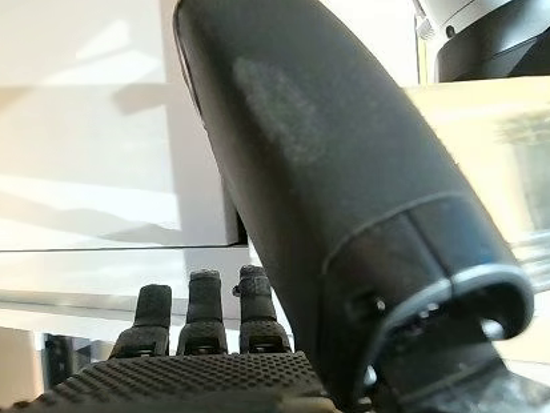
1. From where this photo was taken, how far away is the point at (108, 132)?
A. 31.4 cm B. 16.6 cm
A
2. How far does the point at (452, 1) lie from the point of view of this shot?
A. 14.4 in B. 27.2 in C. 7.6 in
C
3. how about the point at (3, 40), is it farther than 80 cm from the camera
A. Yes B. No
B
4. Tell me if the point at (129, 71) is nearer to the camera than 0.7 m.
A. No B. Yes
B
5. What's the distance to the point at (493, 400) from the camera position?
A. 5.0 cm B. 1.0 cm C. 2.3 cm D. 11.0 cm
A
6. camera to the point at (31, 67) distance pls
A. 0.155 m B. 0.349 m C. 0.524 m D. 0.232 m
B
